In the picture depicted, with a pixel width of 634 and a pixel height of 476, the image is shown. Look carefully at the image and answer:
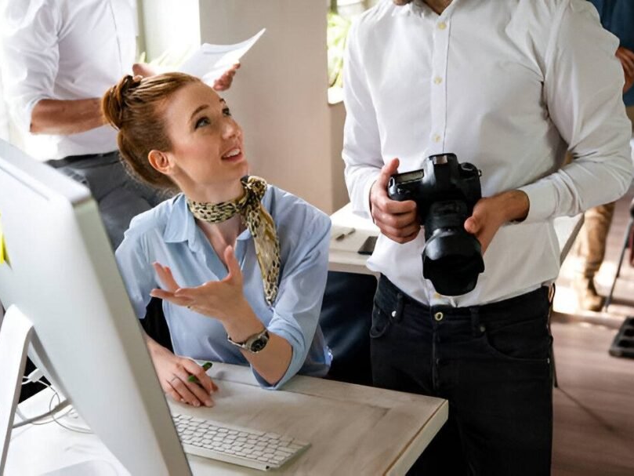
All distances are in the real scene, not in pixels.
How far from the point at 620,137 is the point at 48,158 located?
5.30 feet

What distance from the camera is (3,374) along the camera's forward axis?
40.1 inches

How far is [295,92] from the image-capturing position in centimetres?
371

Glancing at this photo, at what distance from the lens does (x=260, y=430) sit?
1.31 meters

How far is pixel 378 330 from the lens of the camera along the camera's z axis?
1594 mm

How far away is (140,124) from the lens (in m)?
1.67

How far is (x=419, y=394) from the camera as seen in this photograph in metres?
1.50

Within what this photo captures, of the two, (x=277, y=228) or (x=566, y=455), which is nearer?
(x=277, y=228)

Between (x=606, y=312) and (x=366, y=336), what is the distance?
2197 mm

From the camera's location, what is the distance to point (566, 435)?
2729mm

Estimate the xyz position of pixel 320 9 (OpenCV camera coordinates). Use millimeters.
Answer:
(18, -1060, 3860)

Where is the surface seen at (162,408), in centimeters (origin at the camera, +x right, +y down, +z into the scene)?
(-15, 16, 79)

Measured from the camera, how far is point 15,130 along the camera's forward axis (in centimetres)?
255

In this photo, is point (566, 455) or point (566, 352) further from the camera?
point (566, 352)

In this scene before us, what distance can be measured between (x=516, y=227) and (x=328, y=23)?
119 inches

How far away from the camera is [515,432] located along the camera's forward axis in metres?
1.47

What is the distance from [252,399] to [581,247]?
111 inches

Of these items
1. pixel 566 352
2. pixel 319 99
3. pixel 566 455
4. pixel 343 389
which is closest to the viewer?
pixel 343 389

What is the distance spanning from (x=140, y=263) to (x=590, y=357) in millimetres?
2231

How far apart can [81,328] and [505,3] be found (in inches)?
37.1

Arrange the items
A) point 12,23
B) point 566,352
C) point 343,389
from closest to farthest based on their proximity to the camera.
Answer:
point 343,389 < point 12,23 < point 566,352

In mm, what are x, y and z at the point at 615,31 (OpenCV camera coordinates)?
(1264, -873, 3500)

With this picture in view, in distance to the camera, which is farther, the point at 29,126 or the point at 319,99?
the point at 319,99
